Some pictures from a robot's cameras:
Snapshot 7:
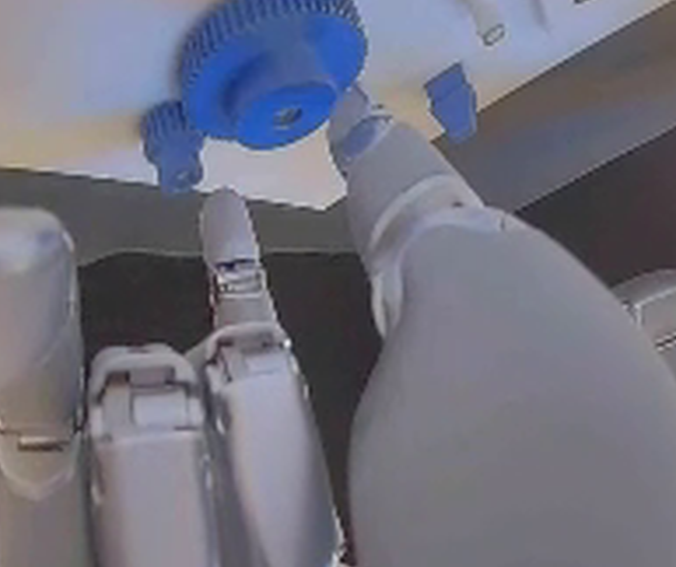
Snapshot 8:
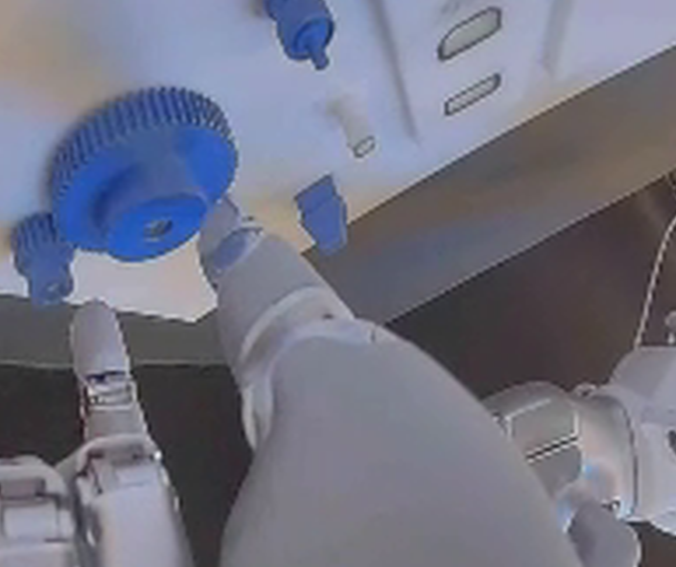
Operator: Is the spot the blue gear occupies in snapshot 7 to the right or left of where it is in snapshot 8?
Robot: right
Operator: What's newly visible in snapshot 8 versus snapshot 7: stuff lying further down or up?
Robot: up
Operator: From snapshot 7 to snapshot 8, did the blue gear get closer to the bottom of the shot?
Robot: yes
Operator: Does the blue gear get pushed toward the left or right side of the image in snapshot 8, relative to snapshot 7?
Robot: left
